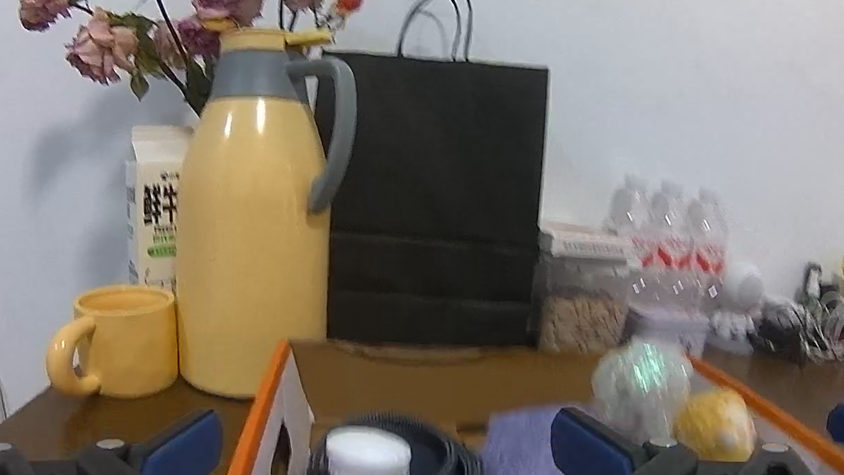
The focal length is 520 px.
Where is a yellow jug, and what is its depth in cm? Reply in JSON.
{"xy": [251, 252], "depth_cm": 40.3}
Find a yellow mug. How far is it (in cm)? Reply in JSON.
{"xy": [128, 341], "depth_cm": 38.9}
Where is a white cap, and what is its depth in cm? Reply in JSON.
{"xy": [368, 454], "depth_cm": 23.8}
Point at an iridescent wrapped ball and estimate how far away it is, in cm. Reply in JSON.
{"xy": [640, 382], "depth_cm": 25.5}
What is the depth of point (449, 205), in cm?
54.6
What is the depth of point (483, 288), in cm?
55.9
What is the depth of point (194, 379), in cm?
42.9
